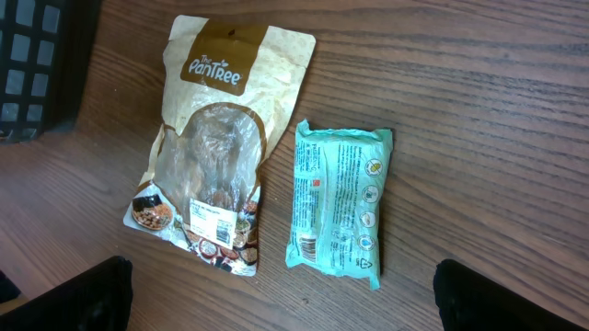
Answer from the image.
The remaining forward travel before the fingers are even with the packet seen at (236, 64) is 19.4 centimeters.
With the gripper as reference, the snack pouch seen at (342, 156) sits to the right.
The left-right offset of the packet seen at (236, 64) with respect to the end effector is 4.9 centimeters to the left.
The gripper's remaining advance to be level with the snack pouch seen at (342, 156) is 13.1 centimeters.
